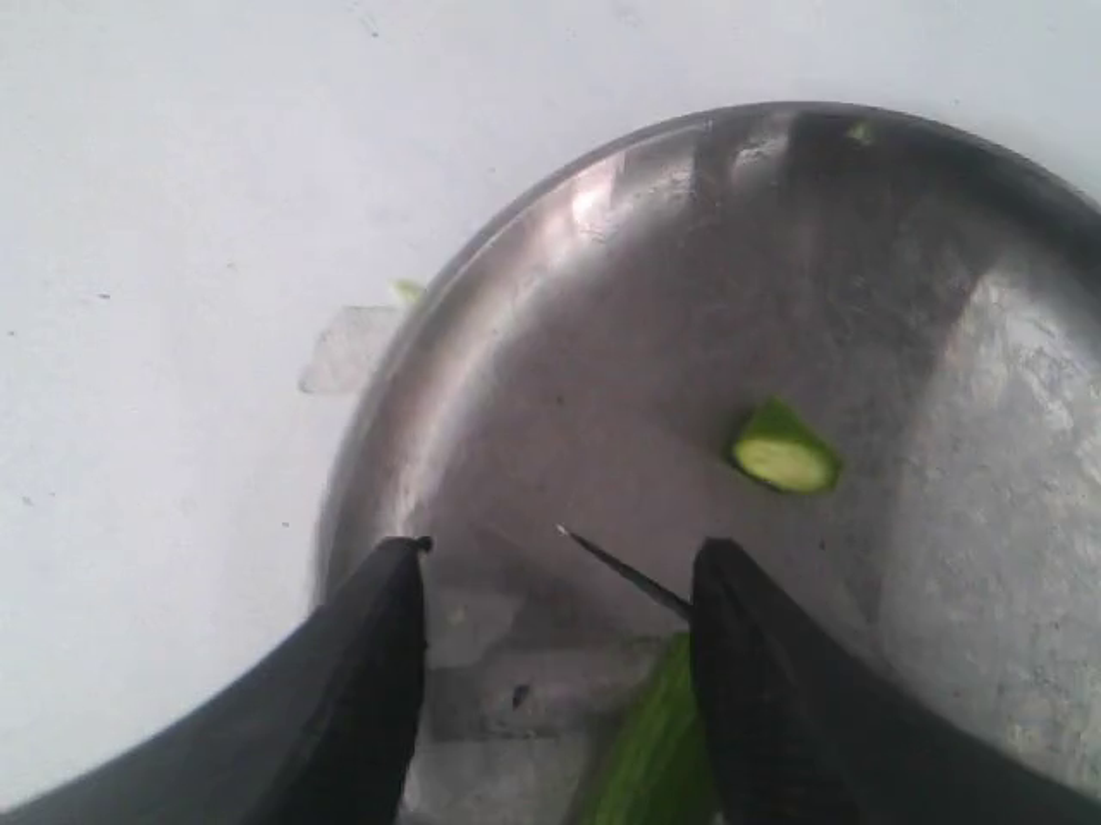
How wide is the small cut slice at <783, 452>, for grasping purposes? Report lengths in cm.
I'd put it at 1.6 centimeters.
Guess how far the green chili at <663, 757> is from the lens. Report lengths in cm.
16.7 centimeters, roughly.
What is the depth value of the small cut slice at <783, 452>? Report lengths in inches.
7.5 inches from the camera.
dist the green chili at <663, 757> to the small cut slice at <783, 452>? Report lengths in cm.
My estimate is 6.9 centimeters.
